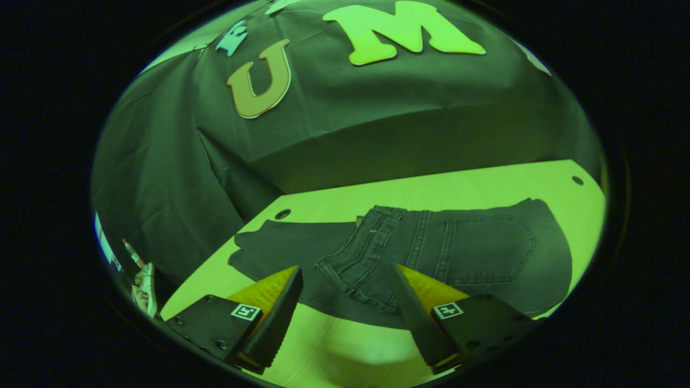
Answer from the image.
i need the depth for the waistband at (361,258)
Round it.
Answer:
0.22 m
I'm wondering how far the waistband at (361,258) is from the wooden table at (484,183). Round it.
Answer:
0.33 m
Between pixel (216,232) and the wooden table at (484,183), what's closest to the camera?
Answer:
The wooden table at (484,183)
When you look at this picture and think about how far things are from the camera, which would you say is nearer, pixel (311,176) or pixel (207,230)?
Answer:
Pixel (311,176)
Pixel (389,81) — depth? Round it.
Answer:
0.28 m
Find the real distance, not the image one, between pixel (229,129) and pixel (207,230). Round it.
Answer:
0.55 m
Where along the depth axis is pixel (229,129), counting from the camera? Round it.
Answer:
0.45 m
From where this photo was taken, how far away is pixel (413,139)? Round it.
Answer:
0.35 m
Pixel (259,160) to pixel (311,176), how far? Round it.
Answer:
0.19 m
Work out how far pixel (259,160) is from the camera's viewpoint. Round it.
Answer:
0.50 m
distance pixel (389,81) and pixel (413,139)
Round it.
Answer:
0.16 m
